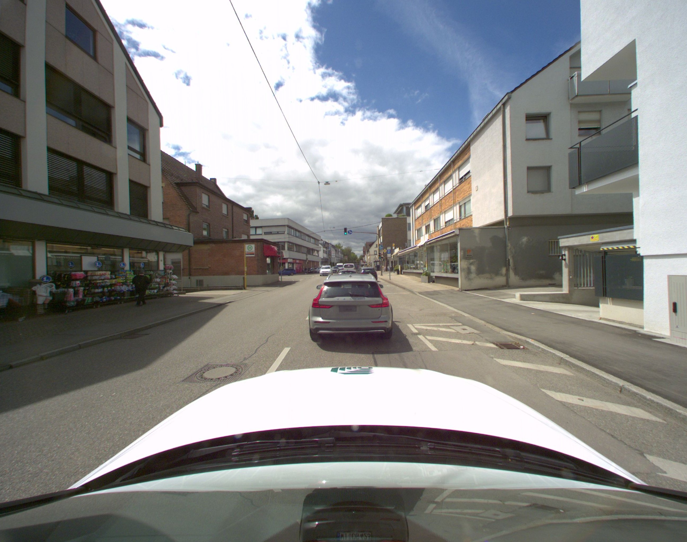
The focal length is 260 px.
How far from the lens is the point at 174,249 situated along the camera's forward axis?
14489 mm

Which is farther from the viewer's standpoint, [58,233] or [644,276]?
[58,233]

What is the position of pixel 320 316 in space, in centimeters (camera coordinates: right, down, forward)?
(-55, 92, 517)

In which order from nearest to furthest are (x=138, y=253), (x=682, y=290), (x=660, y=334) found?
(x=682, y=290), (x=660, y=334), (x=138, y=253)

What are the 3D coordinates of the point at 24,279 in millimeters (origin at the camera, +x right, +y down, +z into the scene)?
(-10733, 310, 8519)

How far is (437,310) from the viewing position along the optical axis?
916cm

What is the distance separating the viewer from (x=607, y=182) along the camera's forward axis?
634cm

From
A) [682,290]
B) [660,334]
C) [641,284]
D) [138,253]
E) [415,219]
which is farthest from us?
[415,219]

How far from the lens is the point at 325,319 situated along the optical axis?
16.7 ft

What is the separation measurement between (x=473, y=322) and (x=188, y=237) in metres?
15.7

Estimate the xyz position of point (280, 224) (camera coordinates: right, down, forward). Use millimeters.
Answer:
(-15060, -9882, 56637)

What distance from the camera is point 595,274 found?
662 cm

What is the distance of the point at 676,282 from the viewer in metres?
4.64

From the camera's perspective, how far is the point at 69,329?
23.6ft

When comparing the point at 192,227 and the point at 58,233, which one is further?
the point at 192,227

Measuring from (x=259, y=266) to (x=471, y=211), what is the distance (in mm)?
18111

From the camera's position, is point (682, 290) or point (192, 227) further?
point (192, 227)

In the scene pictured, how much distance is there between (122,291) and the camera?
37.8 ft

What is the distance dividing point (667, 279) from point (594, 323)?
1.85m

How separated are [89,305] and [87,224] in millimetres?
3167

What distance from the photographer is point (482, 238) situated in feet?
46.0

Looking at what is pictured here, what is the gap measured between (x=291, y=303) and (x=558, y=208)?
14.4 metres

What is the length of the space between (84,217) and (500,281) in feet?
61.3
